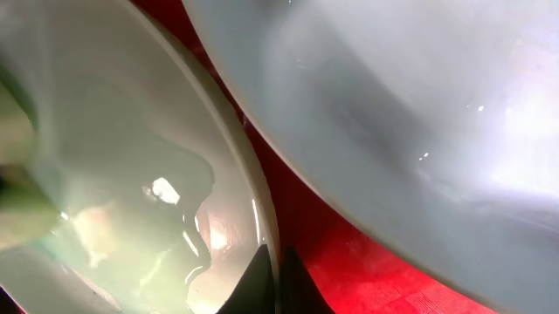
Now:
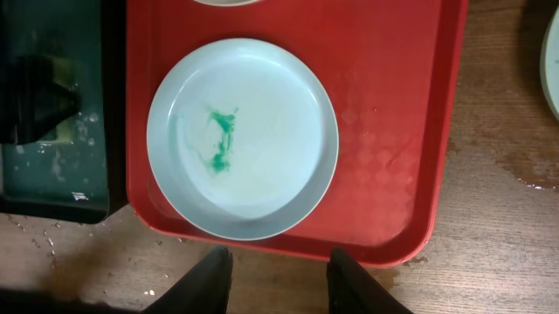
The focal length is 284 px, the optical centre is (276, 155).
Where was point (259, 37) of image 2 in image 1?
out of view
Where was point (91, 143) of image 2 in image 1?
out of view
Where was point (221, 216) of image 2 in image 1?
out of view
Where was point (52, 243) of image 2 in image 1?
out of view
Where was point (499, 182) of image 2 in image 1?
out of view
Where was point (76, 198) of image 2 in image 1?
out of view
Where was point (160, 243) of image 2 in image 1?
out of view
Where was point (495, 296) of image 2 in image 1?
out of view
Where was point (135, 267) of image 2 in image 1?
out of view
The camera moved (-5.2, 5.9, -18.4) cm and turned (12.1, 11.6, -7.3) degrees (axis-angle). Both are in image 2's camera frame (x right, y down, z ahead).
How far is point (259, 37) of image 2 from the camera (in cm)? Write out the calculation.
Match in image 1: out of view, so can't triangulate
Estimated depth ≈ 27.2 cm
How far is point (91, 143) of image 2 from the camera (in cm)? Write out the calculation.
Match in image 1: out of view, so can't triangulate
Estimated depth ≈ 32.1 cm
